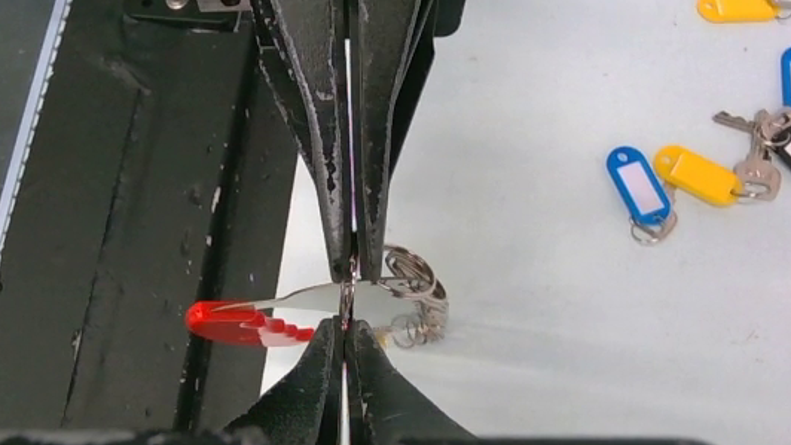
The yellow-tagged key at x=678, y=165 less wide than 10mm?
no
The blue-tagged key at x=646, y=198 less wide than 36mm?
yes
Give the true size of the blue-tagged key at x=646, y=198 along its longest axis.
48mm
